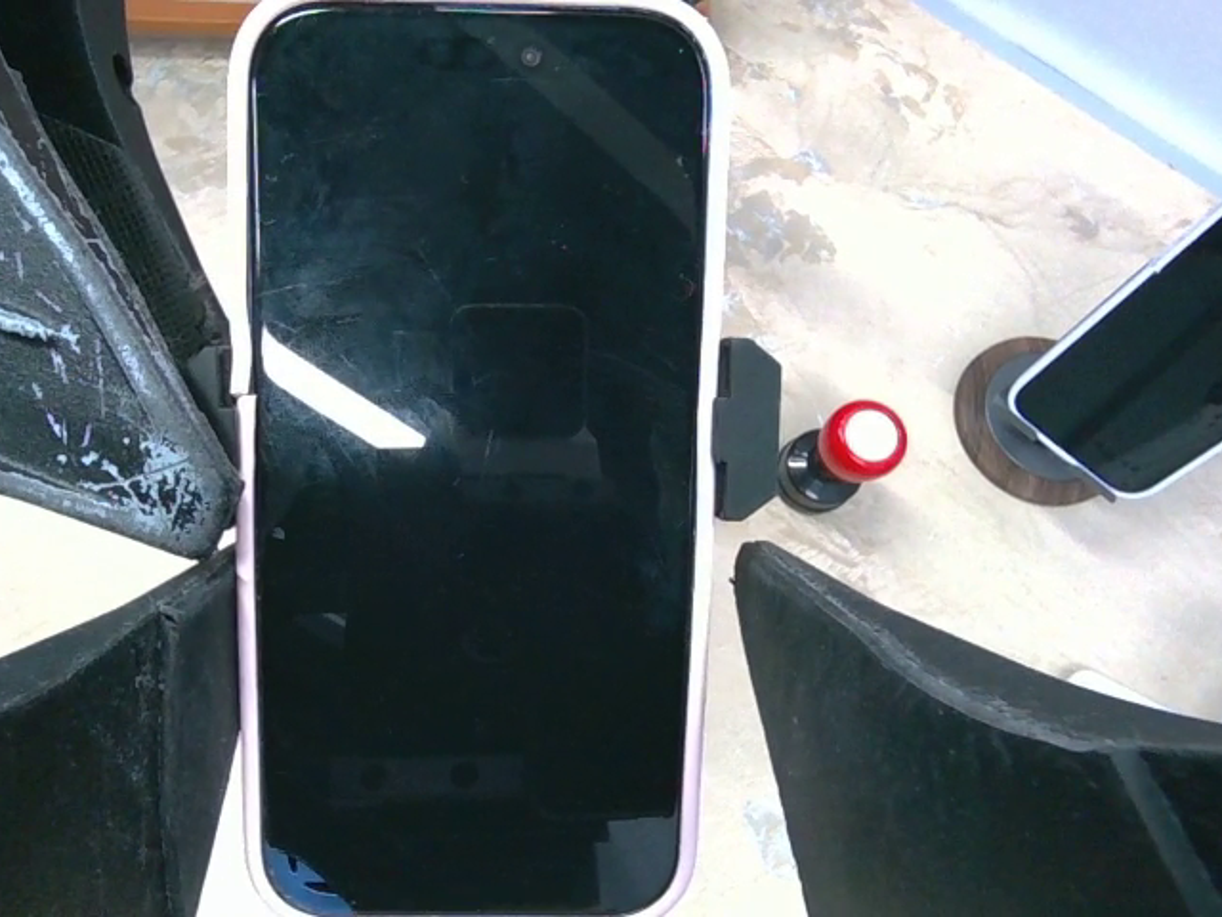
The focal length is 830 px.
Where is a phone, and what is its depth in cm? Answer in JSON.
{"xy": [480, 142], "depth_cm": 12.1}
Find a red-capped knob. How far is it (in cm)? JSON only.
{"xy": [862, 434], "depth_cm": 36.0}
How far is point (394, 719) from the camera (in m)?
0.128
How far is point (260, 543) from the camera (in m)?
0.125
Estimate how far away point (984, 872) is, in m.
0.073
